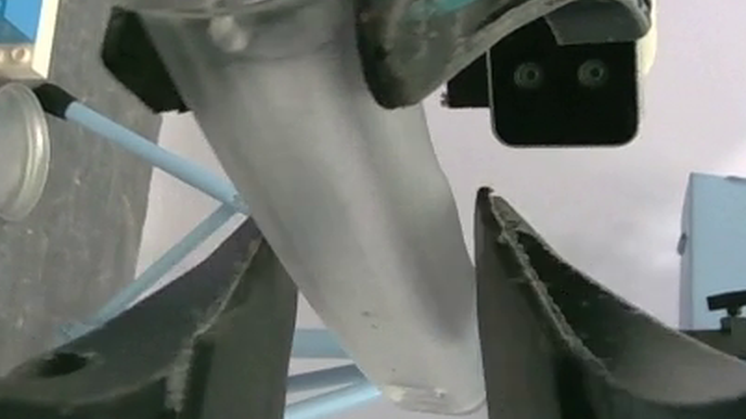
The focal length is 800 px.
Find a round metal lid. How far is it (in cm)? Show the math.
Position in the image: (6, 130)
Endpoints: (5, 86), (5, 219)
Size in pixels = 219 - 86 = 133 px
True size ~ 8.3 cm
Distance = focal length * true size / size in pixels = 800 * 8.3 / 133 = 49.9 cm
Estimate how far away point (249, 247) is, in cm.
11.2
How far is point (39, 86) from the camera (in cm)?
54.2
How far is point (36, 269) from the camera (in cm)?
54.5
